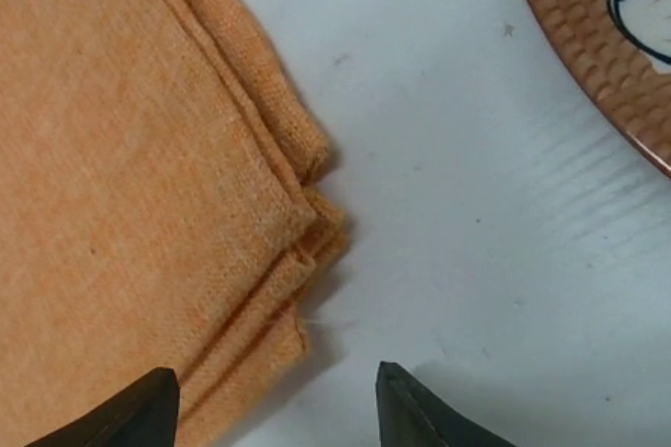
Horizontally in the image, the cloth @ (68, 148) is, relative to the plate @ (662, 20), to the left.
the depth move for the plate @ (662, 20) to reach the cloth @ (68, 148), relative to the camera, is farther
